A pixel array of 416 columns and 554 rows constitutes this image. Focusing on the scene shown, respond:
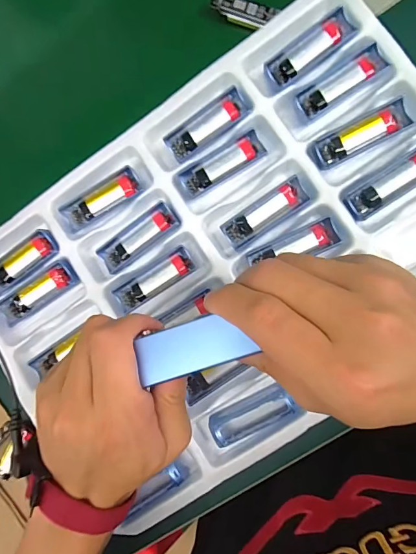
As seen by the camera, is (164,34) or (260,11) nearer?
(260,11)

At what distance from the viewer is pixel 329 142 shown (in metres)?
0.33

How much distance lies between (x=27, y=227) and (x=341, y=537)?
36.7cm

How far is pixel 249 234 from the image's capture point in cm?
34.2

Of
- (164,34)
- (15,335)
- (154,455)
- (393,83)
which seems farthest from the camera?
(164,34)

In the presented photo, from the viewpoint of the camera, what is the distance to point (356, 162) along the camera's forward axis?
0.34 meters

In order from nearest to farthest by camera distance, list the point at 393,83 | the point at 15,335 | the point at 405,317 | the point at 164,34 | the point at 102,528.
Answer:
the point at 405,317
the point at 102,528
the point at 393,83
the point at 15,335
the point at 164,34

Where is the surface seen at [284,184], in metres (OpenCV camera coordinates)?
(0.067, -0.081, 0.330)

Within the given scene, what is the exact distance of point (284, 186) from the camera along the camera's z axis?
332 mm

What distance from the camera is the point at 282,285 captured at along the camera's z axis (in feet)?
0.53

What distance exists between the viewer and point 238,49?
1.123ft

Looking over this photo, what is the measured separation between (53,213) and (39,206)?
2.0 centimetres

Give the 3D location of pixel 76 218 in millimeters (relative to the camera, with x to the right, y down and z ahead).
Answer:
(-127, -56, 364)

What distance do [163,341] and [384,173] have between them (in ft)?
0.82

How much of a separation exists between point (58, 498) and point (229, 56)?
363 millimetres

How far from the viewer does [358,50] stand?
1.055ft

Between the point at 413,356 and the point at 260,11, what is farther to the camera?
the point at 260,11

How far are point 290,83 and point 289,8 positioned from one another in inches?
2.64

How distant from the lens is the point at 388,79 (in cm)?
32.0

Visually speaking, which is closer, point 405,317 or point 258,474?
point 405,317

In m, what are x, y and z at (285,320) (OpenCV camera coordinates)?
(0.031, 0.017, 0.150)

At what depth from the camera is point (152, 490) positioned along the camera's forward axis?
339mm

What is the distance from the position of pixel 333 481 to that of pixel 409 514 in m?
0.09
